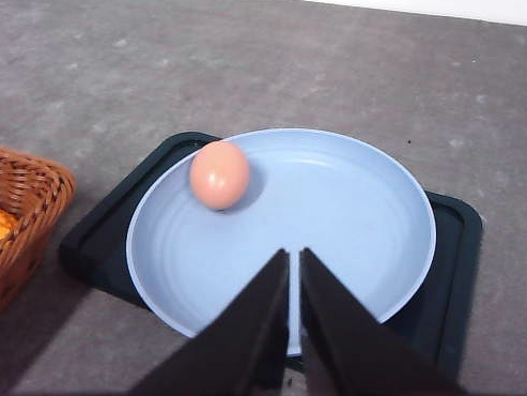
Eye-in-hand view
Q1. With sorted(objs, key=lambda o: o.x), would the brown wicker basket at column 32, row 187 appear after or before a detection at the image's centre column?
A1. before

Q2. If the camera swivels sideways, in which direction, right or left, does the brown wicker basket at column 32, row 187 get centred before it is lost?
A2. left

